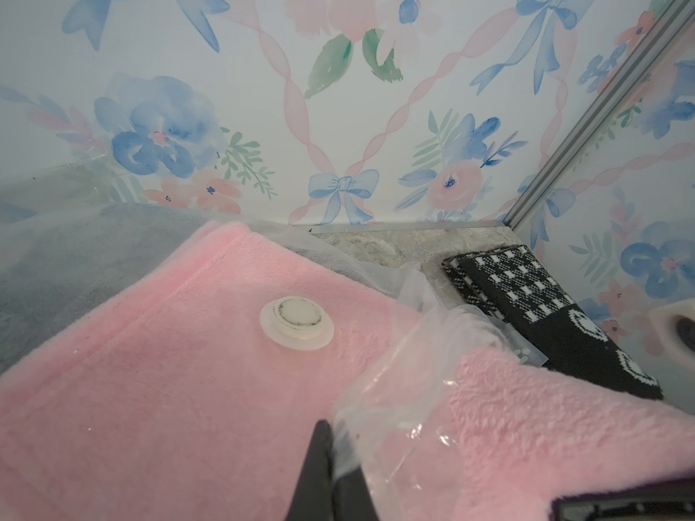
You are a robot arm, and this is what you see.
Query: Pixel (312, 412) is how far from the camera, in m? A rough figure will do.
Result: 0.15
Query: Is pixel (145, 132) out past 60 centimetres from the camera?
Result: no
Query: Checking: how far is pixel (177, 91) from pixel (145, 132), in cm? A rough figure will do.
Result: 7
